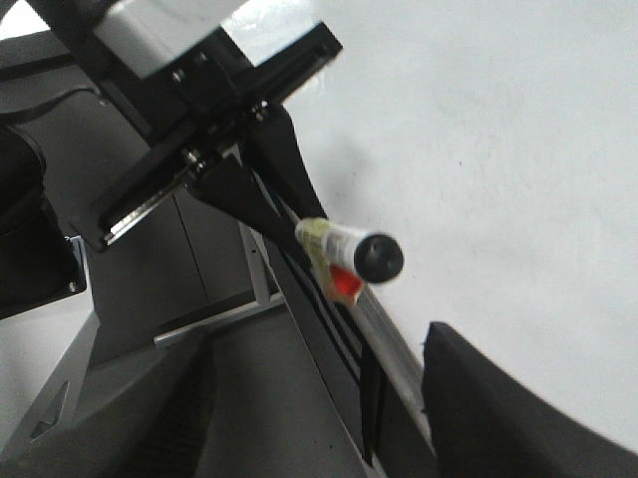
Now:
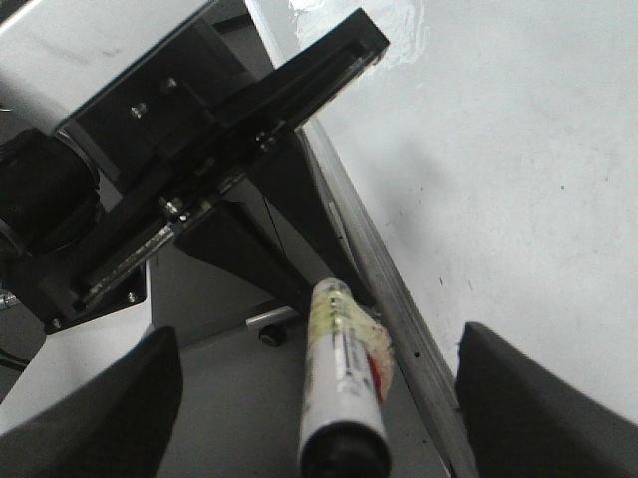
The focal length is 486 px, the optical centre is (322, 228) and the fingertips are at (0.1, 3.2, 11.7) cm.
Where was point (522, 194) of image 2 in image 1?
[432, 170]
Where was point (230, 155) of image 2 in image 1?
[229, 123]
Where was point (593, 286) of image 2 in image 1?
[483, 229]
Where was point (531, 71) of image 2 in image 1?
[435, 80]
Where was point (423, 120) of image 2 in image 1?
[353, 122]
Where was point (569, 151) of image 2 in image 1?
[464, 137]
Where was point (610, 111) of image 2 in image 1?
[491, 106]
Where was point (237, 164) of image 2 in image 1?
[231, 133]
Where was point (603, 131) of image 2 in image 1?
[486, 122]
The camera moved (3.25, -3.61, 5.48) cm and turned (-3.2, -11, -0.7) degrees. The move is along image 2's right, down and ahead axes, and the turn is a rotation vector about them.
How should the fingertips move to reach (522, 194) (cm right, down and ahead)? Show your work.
Same point in image 1: (432, 170)
Lens distortion: small
Corrected for the turn = (432, 170) rotated by (3.2, 11, 0.7) degrees = (538, 139)
Parallax in y = 139 - 194 = -55 px
Pixels from centre = 139 - 228 = -89 px
Depth = (focal length * move down - pixels from centre * move ahead) / parallax = (486 * (-3.61) - (-89) * 5.48) / (-55) = (-1754.46 - (-487.72)) / (-55) = -1266.74 / (-55) = 23.0 cm
Right of the camera = (x - centre x) * depth / focal length = (522 - 322) * 23.0 / 486 = 9.5 cm
Down from the camera = (y - centre y) * depth / focal length = (194 - 228) * 23.0 / 486 = -1.6 cm
From the fingertips = (right, down, depth) - fingertips = (9.5, -1.6, 23.0) - (0.1, 3.2, 11.7) = (9.4, -4.8, 11.3) cm
If I closed now, would that point be between the fingertips? no
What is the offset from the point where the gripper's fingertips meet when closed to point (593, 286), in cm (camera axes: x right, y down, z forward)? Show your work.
Same point in image 1: (483, 229)
Lens distortion: small
Corrected for the turn = (483, 229) rotated by (3.2, 11, 0.7) degrees = (596, 203)
Parallax in y = 203 - 286 = -83 px
Pixels from centre = 203 - 228 = -25 px
Depth = (focal length * move down - pixels from centre * move ahead) / parallax = (486 * (-3.61) - (-25) * 5.48) / (-83) = (-1754.46 - (-137)) / (-83) = -1617.46 / (-83) = 19.5 cm
Right of the camera = (x - centre x) * depth / focal length = (593 - 322) * 19.5 / 486 = 10.9 cm
Down from the camera = (y - centre y) * depth / focal length = (286 - 228) * 19.5 / 486 = 2.3 cm
From the fingertips = (right, down, depth) - fingertips = (10.9, 2.3, 19.5) - (0.1, 3.2, 11.7) = (10.8, -0.9, 7.8) cm
If I closed now, would that point be between the fingertips? no
